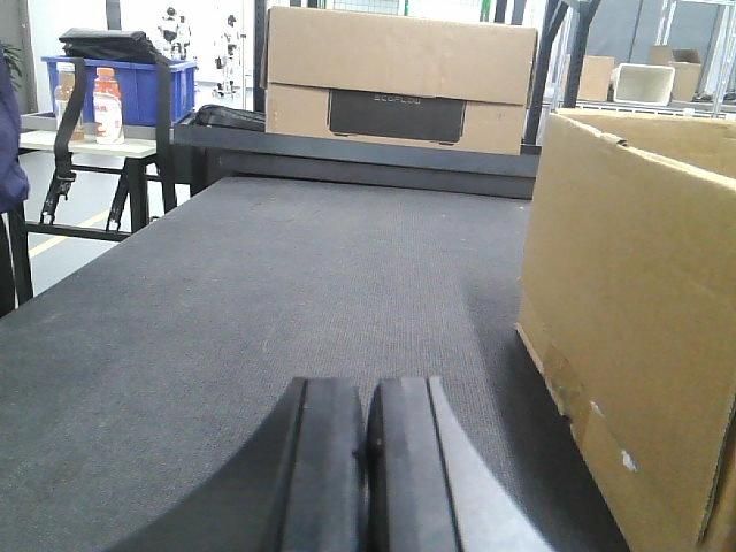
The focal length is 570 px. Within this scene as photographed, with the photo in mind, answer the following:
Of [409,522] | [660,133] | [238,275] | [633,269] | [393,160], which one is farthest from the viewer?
[393,160]

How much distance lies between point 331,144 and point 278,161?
10.1 centimetres

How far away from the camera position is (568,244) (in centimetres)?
37.7

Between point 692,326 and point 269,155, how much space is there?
862 mm

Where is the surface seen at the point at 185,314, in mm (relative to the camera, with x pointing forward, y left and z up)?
(508, 150, -56)

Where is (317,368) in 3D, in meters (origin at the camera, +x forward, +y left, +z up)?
(0.436, 0.028, -0.089)

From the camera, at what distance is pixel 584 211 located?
0.35 metres

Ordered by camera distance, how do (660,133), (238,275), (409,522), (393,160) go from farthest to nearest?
(393,160), (238,275), (660,133), (409,522)

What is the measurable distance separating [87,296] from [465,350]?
0.35 m

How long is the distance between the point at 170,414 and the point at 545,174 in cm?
32.0

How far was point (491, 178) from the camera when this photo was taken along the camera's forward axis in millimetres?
1016

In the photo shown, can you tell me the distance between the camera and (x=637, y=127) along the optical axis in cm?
46.0

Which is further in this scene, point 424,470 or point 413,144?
point 413,144

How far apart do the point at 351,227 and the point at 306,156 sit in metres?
0.27

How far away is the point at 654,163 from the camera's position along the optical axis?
0.27 m

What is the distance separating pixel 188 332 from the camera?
0.48m

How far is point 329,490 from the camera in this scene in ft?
0.24

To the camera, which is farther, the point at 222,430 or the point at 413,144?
the point at 413,144

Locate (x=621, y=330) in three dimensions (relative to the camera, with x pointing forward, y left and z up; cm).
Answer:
(29.4, -13.7, -4.0)

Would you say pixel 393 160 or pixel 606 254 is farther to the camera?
pixel 393 160

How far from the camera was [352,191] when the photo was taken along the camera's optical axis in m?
0.97

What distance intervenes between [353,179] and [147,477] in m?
0.77

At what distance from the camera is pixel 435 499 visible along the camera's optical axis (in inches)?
2.82
